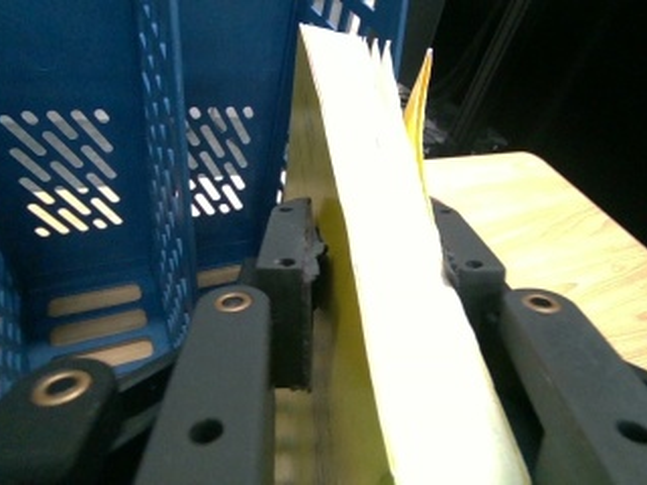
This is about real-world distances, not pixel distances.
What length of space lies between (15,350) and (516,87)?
1639 millimetres

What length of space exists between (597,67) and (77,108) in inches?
57.99

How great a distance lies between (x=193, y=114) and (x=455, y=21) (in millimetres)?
1630

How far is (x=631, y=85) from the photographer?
1193 mm

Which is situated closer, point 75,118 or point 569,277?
point 75,118

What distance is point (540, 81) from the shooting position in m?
1.433

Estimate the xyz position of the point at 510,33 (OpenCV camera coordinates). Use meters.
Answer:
(0.605, -0.677, 1.396)

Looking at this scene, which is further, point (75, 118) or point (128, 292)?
point (128, 292)

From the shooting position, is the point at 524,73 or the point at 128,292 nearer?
the point at 128,292

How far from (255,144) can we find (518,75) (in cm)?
149.7

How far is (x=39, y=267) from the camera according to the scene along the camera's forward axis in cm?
28.8

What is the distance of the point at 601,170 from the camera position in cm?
128.9

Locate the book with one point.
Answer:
(391, 304)

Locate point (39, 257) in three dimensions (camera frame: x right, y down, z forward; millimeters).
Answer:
(-181, 10, 282)

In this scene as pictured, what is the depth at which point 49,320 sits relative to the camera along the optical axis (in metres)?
0.289

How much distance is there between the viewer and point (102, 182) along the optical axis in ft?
0.864

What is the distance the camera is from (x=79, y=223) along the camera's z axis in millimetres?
278

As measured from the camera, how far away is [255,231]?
35.0 cm
